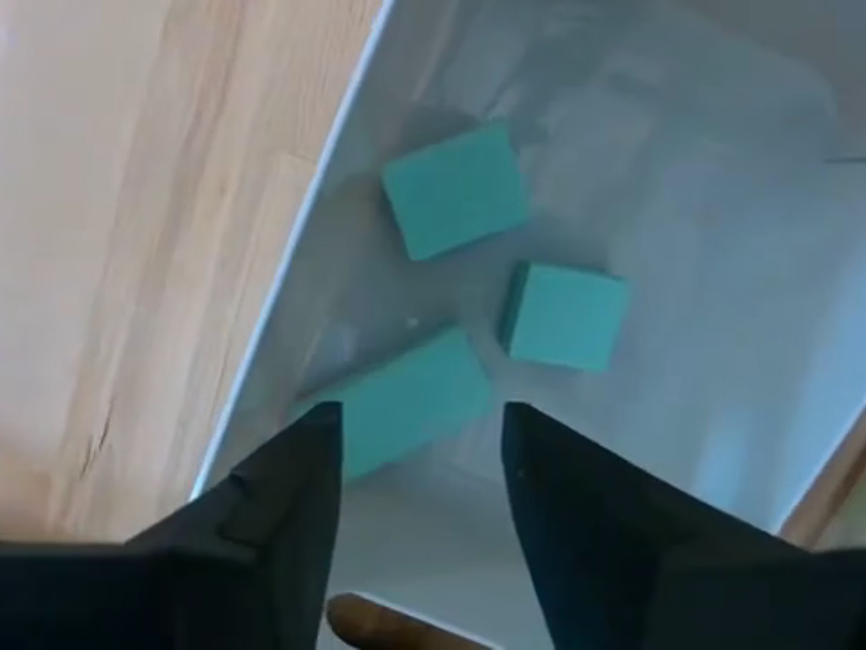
Q: How far off is the teal block seen at (453, 183) from whoever took this picture in centimetres? Digits only.
A: 16.5
Q: Any idea how wide the teal block seen at (453, 183) is in centimetres? Digits only.
A: 3.8
